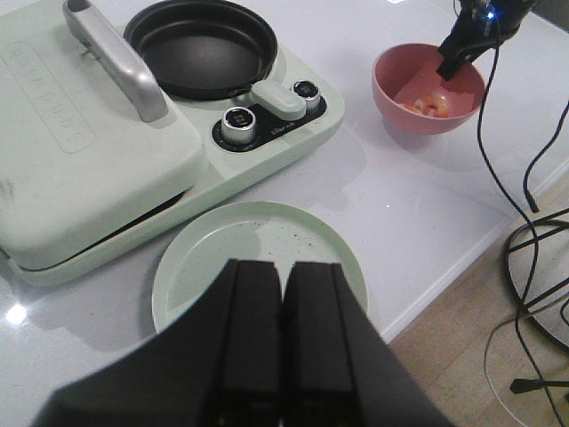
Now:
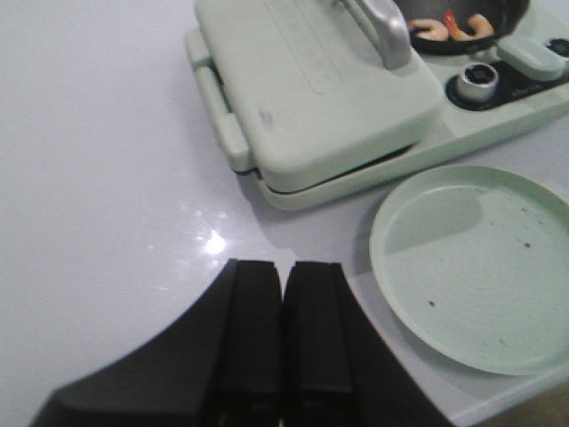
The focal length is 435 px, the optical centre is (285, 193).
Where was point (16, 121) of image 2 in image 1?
out of view
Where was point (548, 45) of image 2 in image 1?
[295, 87]
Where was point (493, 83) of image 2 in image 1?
[252, 125]
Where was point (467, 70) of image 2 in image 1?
[227, 115]
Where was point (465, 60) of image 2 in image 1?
[228, 104]
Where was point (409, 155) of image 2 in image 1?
[182, 202]
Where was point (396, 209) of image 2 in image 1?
[180, 258]
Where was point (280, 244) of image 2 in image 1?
[52, 323]
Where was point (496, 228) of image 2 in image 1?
[275, 259]
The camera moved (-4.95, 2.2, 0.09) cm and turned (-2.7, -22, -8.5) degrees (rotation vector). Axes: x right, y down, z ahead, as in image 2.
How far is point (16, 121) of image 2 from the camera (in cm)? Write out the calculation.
In image 1: out of view, so can't triangulate
Depth by eye ≈ 54.7 cm
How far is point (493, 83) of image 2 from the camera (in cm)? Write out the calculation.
In image 1: (252, 125)
Lens distortion: small
Without the rotation = (252, 125) rotated by (2.7, 22, 8.5) degrees = (436, 108)
Parallax in x = 436 - 493 = -57 px
Pixels from centre = 436 - 285 = 151 px
Depth = (focal length × move right - pixels from centre × move ahead) / parallax = (435 × (-4.95) - 151 × 0.09) / (-57) = (-2153.25 - 13.59) / (-57) = -2166.84 / (-57) = 38.0 cm
